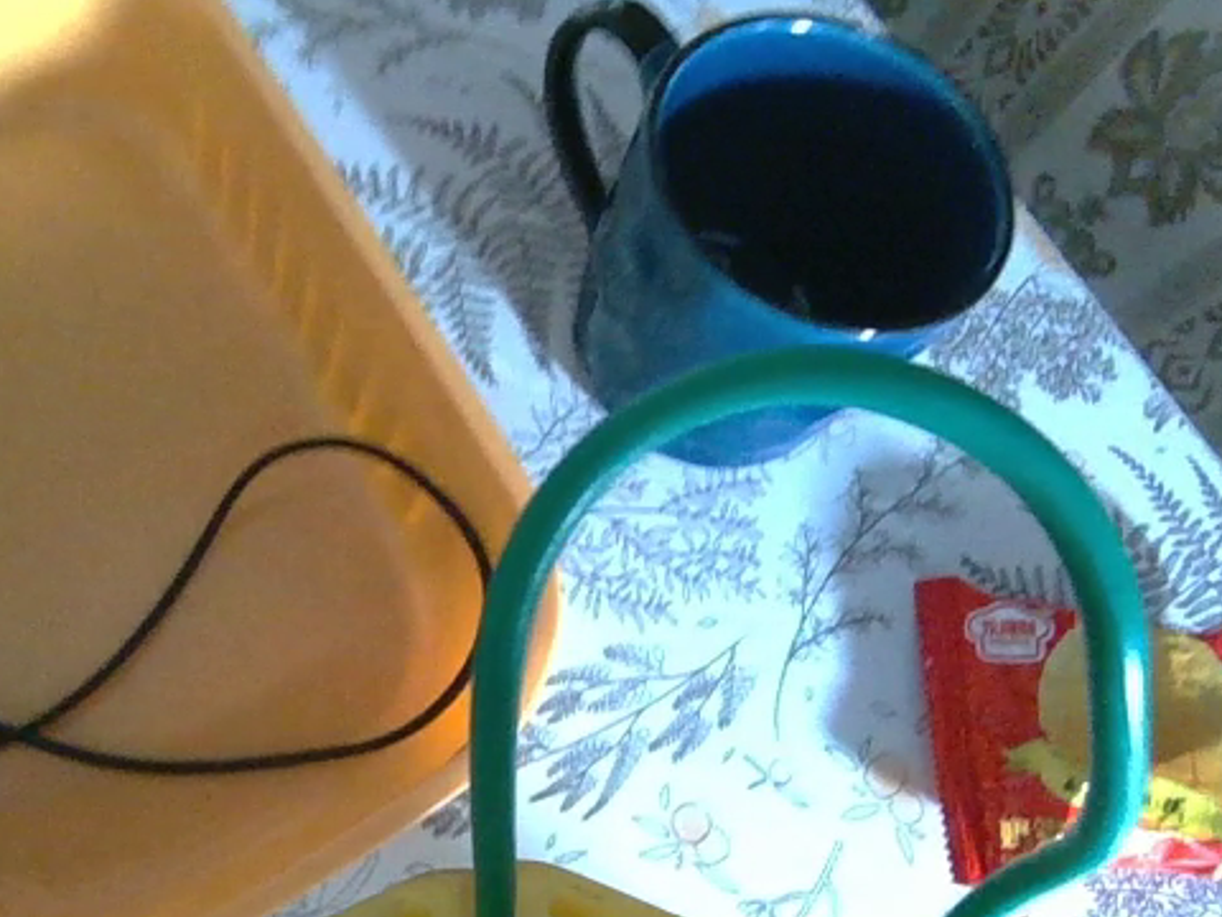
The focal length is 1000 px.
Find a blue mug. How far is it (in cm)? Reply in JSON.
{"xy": [813, 192], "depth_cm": 27.1}
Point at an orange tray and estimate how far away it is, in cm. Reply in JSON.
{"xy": [11, 243], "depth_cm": 27.3}
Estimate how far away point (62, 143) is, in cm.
28.3
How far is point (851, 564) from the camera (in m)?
0.287
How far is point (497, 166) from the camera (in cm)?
31.2
